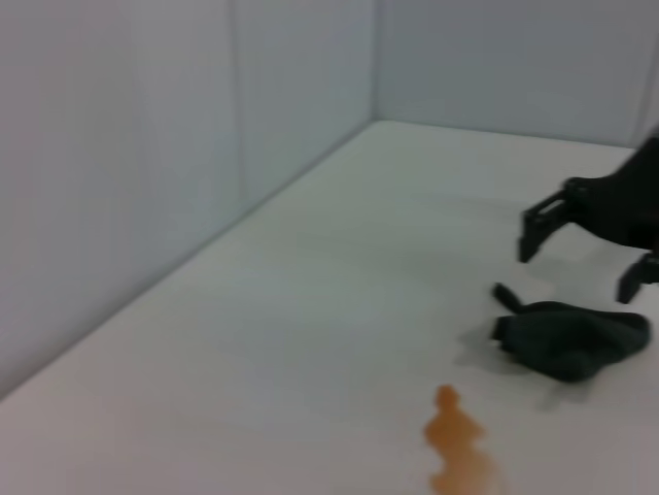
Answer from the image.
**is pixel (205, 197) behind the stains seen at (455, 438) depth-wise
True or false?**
True

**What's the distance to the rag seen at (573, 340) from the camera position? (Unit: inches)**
19.7in from the camera.

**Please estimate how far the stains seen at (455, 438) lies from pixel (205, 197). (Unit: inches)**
14.3in

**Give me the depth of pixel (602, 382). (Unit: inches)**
I'd estimate 19.2in.

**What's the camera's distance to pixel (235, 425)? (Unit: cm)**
Its depth is about 45.3cm.

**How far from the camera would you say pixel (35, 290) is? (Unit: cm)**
Roughly 49.8cm from the viewpoint.

